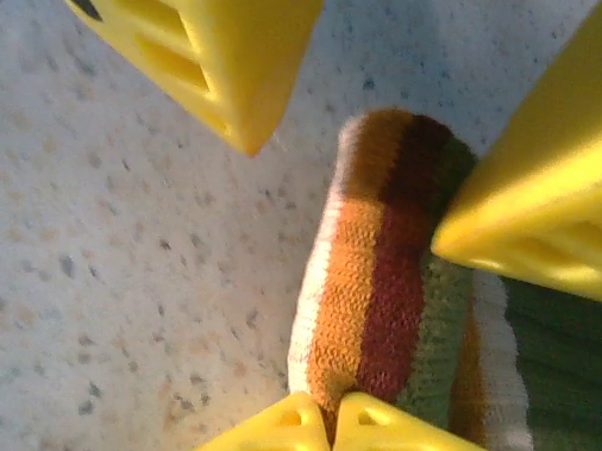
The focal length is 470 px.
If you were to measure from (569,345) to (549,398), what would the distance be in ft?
0.06

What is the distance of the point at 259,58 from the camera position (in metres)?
0.07

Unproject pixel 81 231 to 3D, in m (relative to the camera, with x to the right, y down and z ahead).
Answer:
(-0.047, 0.001, 0.103)

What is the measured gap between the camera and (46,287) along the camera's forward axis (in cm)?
9.8

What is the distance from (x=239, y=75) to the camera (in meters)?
0.07

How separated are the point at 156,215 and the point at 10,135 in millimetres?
35

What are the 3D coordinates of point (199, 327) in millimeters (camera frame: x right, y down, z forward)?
(-23, 23, 105)

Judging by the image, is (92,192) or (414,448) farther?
(92,192)

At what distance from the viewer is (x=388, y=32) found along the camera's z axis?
14.3 cm

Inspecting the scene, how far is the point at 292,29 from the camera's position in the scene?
7.8 cm

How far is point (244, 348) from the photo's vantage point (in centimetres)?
10.6

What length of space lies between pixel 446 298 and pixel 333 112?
2.45 inches

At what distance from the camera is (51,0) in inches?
4.53

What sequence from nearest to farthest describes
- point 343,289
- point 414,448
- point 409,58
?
point 414,448 → point 343,289 → point 409,58

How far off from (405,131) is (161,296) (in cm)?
6.5

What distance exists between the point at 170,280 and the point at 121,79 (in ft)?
0.17

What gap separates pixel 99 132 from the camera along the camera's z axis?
110 mm

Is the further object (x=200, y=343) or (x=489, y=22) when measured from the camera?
(x=489, y=22)

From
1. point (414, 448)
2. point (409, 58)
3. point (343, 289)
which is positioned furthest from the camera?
point (409, 58)

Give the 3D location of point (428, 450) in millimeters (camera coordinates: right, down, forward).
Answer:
(19, 33, 67)

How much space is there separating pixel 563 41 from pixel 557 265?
143 mm

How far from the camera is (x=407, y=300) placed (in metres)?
0.09

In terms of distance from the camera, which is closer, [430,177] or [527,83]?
[430,177]
